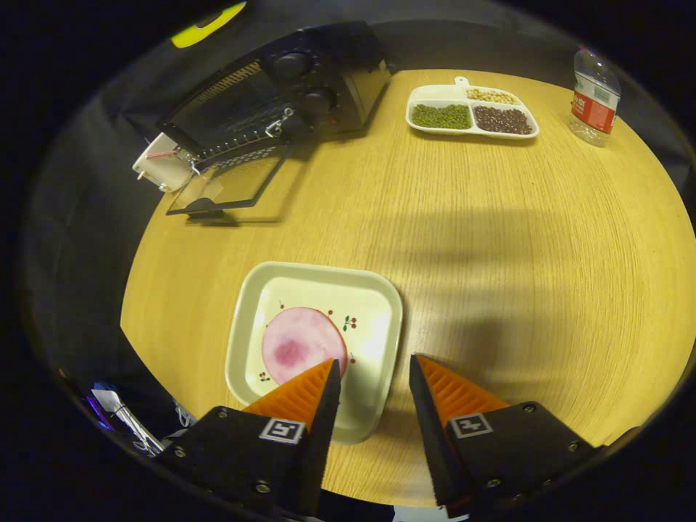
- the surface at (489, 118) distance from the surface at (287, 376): 13.8 inches.
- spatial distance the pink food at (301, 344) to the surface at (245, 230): 6.9 inches.
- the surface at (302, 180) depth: 10.1 inches.
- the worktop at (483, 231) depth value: 6.0 inches.
